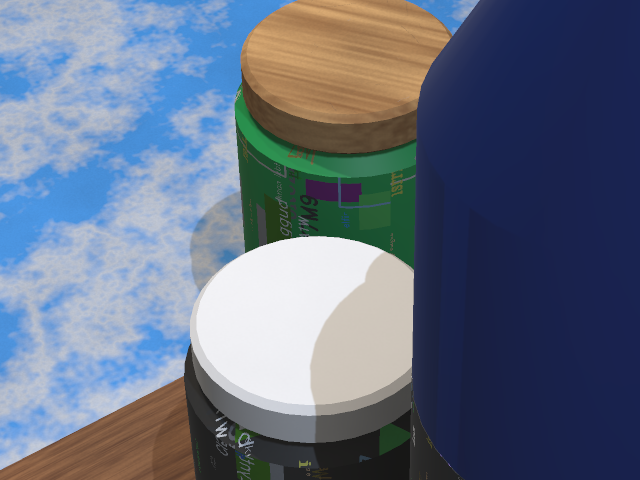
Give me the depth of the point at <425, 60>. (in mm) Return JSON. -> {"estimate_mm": 506}
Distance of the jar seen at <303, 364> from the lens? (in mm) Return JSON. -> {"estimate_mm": 456}
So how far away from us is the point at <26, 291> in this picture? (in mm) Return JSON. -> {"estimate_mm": 633}
